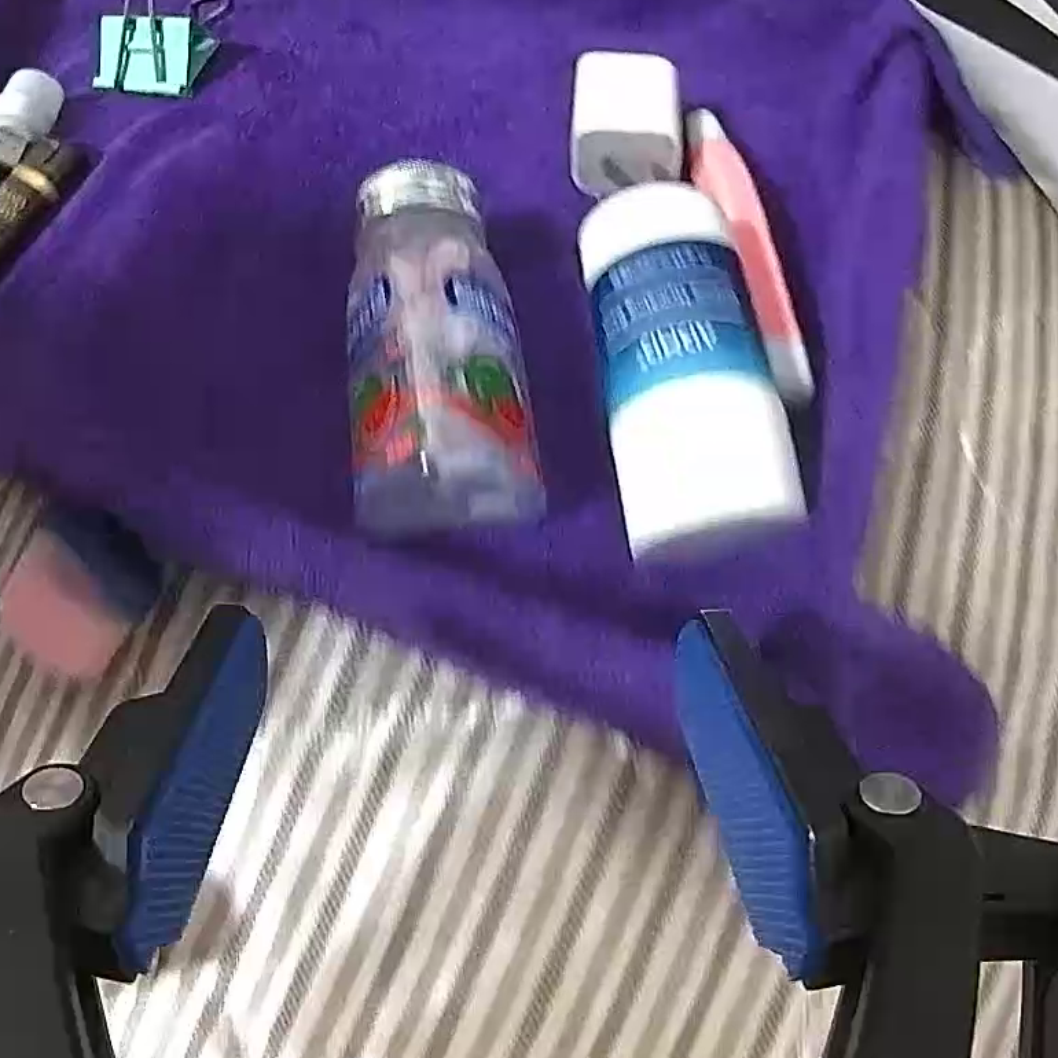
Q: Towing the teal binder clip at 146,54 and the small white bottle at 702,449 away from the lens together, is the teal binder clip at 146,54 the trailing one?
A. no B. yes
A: A
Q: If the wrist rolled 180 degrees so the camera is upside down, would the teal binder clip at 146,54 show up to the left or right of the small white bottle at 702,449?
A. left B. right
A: B
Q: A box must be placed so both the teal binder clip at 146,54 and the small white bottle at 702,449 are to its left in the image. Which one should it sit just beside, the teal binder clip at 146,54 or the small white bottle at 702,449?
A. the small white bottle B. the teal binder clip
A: A
